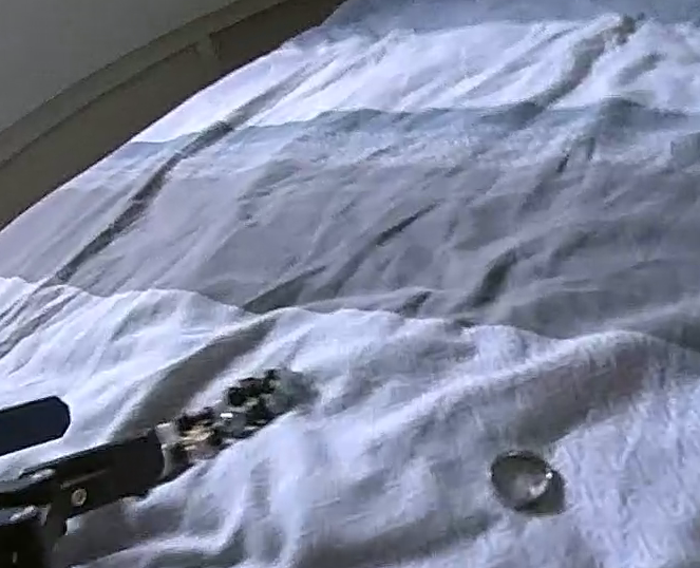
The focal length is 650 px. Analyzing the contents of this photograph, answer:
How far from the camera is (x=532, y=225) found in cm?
31.6

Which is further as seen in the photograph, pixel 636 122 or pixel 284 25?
pixel 284 25

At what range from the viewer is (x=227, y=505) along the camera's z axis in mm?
229

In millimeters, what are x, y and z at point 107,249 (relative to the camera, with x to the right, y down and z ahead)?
(-202, -37, 515)

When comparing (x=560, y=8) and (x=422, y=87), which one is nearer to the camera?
(x=422, y=87)

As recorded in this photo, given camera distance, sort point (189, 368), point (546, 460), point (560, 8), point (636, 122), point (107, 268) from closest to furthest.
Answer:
point (546, 460)
point (189, 368)
point (636, 122)
point (107, 268)
point (560, 8)

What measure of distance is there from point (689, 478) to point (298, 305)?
0.700 ft

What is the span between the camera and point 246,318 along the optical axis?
33.8 centimetres

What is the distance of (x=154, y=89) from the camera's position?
60.62 inches

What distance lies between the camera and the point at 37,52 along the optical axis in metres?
1.278

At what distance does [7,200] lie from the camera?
1.291 meters

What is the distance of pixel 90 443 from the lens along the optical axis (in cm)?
29.3

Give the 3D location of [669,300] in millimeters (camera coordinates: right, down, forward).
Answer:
(125, 3, 236)

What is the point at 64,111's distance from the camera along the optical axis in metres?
1.364

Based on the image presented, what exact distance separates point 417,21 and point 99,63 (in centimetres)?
84.2

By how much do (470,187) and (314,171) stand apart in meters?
0.140

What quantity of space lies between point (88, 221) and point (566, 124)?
44.2cm

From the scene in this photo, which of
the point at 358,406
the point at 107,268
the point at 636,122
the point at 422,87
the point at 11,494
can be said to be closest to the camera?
the point at 11,494

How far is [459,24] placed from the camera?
846 mm

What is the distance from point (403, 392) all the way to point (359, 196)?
7.72 inches

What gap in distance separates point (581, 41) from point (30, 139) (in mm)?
1180

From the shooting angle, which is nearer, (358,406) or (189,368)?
(358,406)

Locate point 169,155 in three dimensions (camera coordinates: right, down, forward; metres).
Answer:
(-0.197, -0.144, 0.678)
